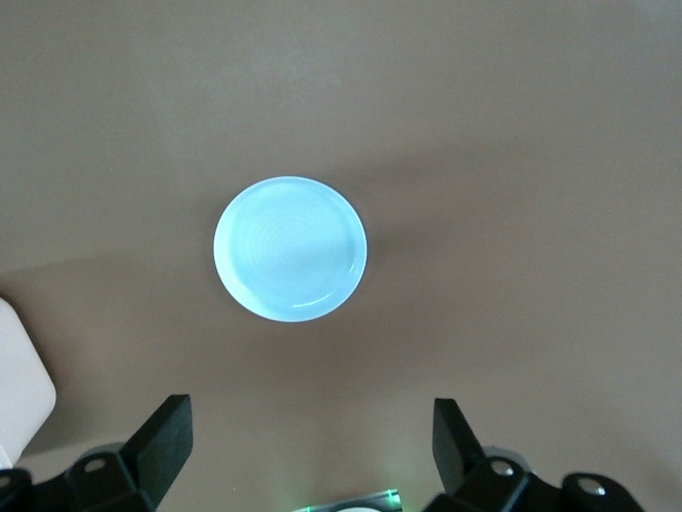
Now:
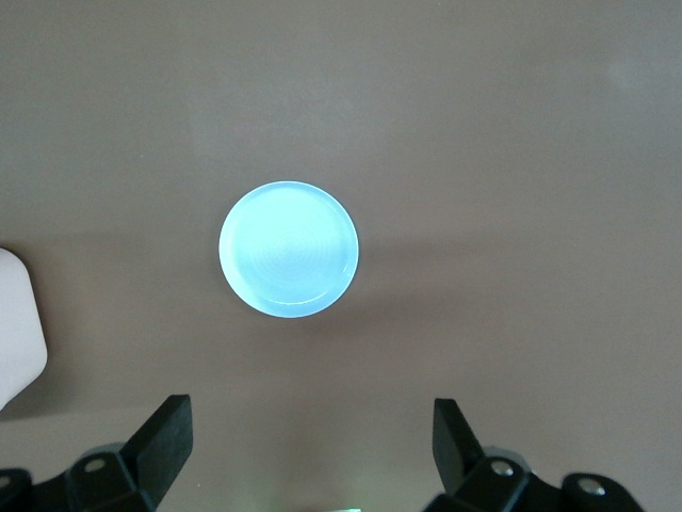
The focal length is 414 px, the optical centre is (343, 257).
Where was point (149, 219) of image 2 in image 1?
[133, 236]
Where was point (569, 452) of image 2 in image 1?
[602, 413]
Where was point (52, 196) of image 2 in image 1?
[22, 226]
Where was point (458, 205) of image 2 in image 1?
[470, 177]
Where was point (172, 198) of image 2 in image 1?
[153, 211]
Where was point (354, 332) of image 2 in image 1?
[371, 325]
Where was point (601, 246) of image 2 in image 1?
[630, 202]
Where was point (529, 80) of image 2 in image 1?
[541, 22]
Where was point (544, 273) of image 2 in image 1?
[568, 239]
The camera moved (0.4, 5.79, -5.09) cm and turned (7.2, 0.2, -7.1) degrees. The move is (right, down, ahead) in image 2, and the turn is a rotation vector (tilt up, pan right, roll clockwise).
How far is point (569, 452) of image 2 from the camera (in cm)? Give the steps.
In image 1: (602, 413)
Lens distortion: small
Corrected for the turn = (602, 413) rotated by (-7.2, -0.2, 7.1) degrees = (590, 509)
Disparity in y = 509 - 452 = 57 px
Pixels from centre = 509 - 257 = 252 px
Depth = (focal length * move down - pixels from centre * move ahead) / disparity = (414 * 5.79 - 252 * (-5.09)) / 57 = (2397.06 - (-1282.68)) / 57 = 3679.74 / 57 = 64.6 cm
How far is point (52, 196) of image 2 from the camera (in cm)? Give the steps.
In image 1: (22, 226)
Lens distortion: small
Corrected for the turn = (22, 226) rotated by (-7.2, -0.2, 7.1) degrees = (25, 239)
Disparity in y = 239 - 196 = 43 px
Pixels from centre = 239 - 257 = -18 px
Depth = (focal length * move down - pixels from centre * move ahead) / disparity = (414 * 5.79 - (-18) * (-5.09)) / 43 = (2397.06 - 91.62) / 43 = 2305.44 / 43 = 53.6 cm
